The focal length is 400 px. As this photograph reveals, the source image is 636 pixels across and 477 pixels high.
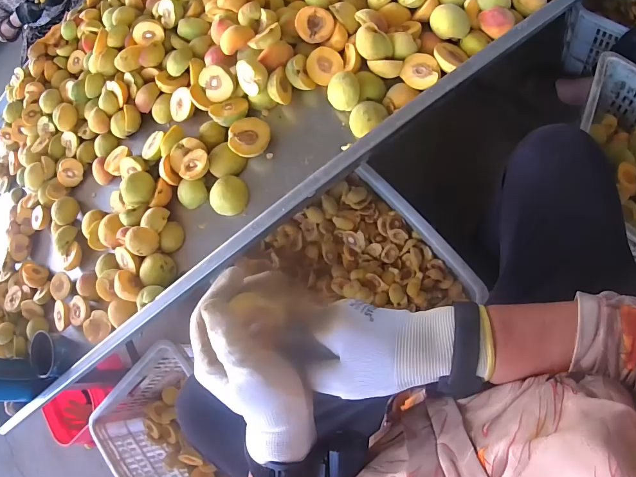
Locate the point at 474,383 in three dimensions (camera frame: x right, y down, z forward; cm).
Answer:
(12.5, 11.0, 27.7)

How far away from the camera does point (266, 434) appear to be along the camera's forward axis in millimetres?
290

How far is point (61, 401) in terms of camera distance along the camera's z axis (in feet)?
2.907

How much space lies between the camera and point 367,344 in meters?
0.284

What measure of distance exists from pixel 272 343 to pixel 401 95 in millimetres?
403

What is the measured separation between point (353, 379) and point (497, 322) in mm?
119

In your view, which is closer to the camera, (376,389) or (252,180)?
(376,389)

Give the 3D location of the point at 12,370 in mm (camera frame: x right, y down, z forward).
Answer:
(-585, 257, 566)

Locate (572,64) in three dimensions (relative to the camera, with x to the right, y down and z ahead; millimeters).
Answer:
(664, -442, 791)

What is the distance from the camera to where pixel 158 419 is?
84.5cm

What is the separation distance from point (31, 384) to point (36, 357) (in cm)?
5.9

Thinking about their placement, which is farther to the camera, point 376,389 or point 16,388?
point 16,388

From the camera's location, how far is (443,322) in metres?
0.298

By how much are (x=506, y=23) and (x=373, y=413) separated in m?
0.563

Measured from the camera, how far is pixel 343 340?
11.46 inches

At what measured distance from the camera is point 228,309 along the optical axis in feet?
0.946

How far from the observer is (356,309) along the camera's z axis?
0.305 metres

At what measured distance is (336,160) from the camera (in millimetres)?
505

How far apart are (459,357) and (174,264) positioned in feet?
1.593

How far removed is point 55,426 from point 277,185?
3.008 ft
